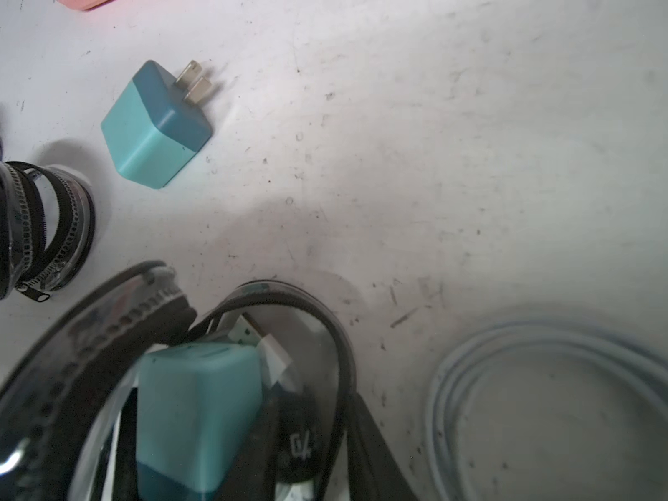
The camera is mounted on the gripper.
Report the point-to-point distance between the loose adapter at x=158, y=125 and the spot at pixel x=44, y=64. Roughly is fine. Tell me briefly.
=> Somewhere around 21cm.
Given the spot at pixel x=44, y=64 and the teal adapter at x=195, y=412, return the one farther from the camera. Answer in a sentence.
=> The spot at pixel x=44, y=64 sits farther back.
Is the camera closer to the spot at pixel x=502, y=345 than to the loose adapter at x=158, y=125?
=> yes
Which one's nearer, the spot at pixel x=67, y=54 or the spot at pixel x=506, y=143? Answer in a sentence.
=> It's the spot at pixel x=506, y=143.
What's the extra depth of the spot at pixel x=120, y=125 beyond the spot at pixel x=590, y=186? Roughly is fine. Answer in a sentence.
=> It's 4cm deeper.
